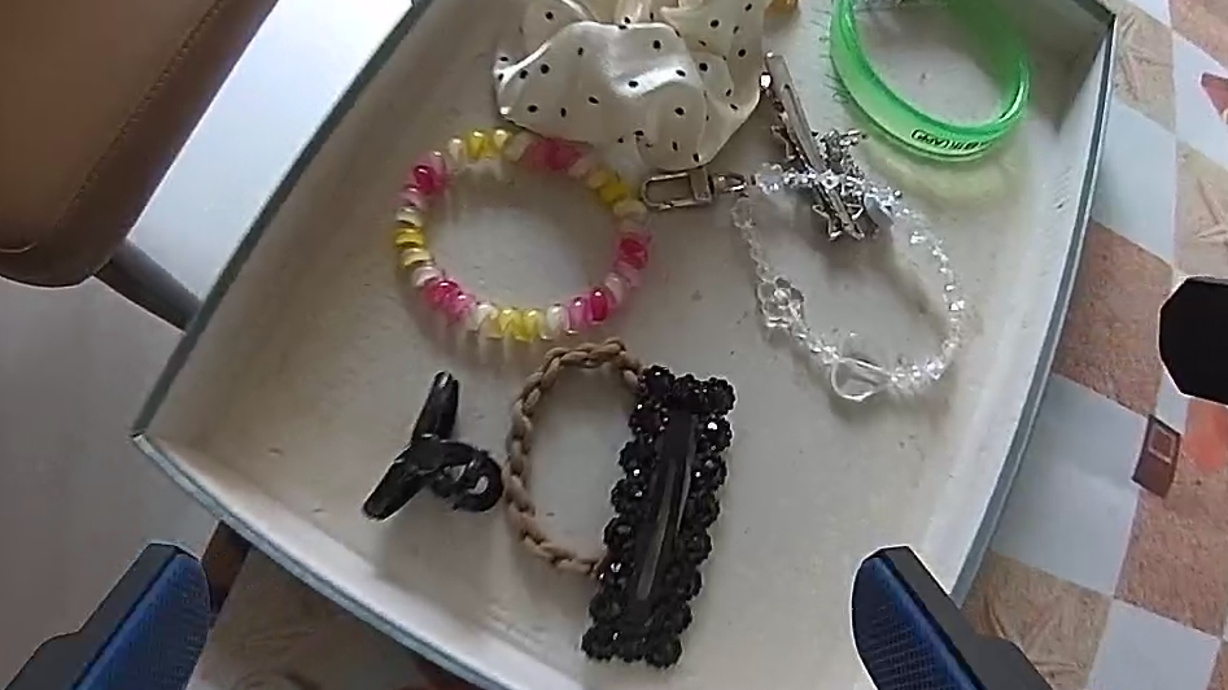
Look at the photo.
| measured depth of the black beaded clip at pixel (674,459) | 207 millimeters |
| the black beaded clip at pixel (674,459) end-to-end length | 79 millimeters |
